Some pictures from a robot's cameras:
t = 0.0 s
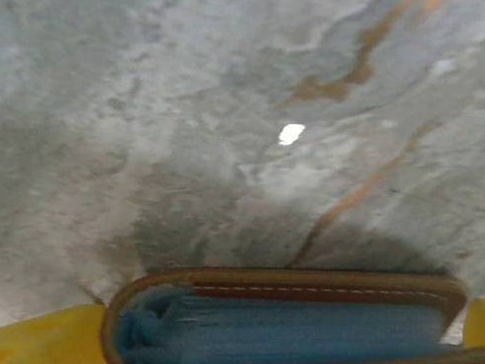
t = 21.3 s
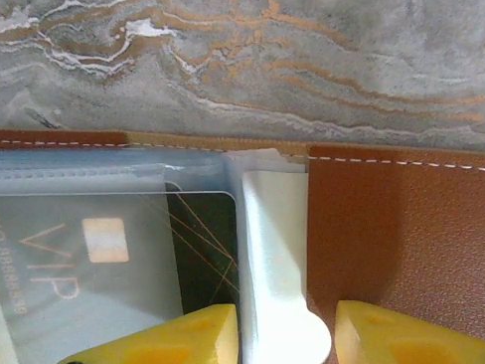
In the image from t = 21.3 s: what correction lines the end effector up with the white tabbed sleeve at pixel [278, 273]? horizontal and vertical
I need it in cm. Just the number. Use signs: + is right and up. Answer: [-0.2, 1.4]
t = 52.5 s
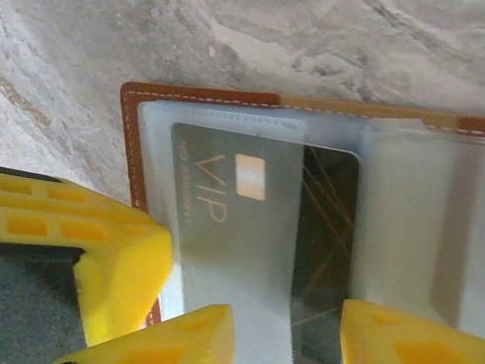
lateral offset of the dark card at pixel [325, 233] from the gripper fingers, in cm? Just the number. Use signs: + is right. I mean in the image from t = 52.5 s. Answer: 0.9
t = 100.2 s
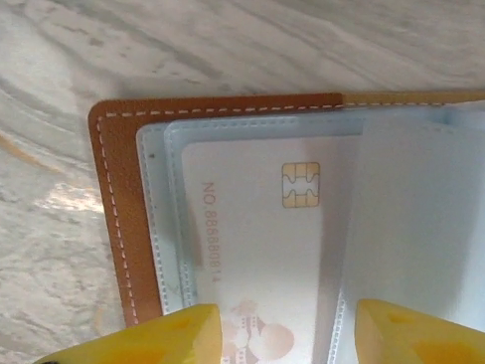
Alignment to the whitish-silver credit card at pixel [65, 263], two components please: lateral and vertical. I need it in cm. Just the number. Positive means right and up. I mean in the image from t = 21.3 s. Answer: [-5.1, 1.6]
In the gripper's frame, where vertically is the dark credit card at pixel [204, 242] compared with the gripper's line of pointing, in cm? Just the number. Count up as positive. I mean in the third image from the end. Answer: 2.2
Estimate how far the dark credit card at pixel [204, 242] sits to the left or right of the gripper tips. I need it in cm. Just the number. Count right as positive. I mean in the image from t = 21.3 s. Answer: -1.9
